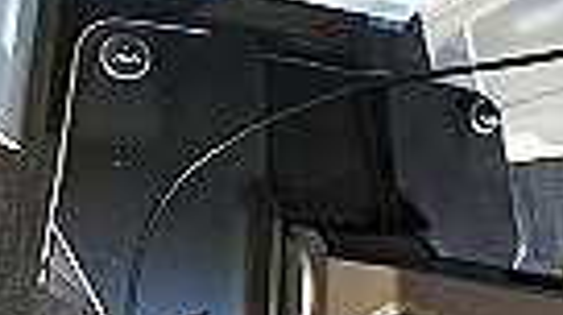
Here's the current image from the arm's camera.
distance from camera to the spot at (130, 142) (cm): 39.0
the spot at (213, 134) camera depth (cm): 43.2
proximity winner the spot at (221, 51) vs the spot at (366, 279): spot at (366, 279)
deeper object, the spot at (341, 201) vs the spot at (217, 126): spot at (341, 201)
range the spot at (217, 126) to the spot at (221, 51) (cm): 10.0
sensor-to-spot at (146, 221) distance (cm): 37.5
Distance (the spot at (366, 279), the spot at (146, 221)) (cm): 22.5
